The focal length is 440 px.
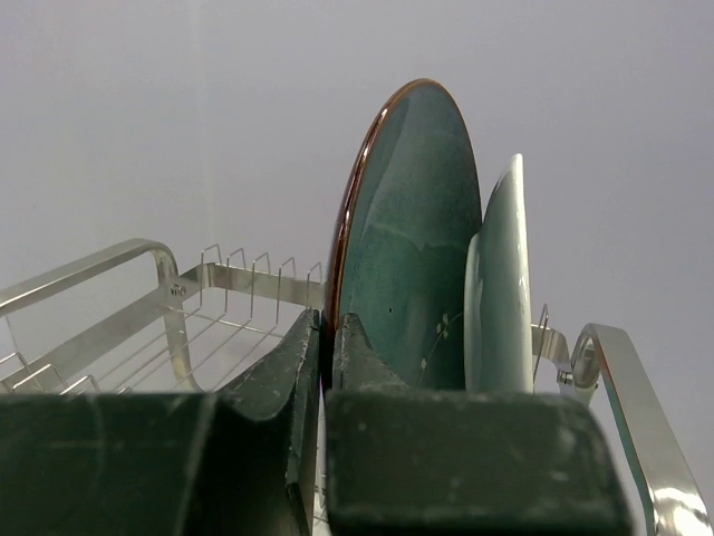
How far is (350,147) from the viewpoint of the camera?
472 millimetres

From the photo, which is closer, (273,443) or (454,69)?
(273,443)

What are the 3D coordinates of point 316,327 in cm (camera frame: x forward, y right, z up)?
(12.4, -0.9, -1.6)

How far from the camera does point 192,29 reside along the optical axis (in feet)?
1.545

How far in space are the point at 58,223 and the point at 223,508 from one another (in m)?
0.704

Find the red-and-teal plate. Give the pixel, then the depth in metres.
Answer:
[407, 223], 0.193 metres

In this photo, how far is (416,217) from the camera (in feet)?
0.647

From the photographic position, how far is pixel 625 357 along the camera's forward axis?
9.92 inches

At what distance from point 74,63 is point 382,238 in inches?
21.20

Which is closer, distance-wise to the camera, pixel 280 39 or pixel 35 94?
pixel 280 39

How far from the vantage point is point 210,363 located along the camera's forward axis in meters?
0.651

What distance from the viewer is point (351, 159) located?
476 millimetres

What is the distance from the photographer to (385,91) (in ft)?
1.448

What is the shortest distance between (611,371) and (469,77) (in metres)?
0.298

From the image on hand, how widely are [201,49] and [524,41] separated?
0.333 meters

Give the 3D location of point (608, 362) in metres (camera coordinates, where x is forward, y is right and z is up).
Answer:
(0.249, 0.149, -0.052)

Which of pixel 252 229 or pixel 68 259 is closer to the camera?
pixel 252 229

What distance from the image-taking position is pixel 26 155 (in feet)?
1.916
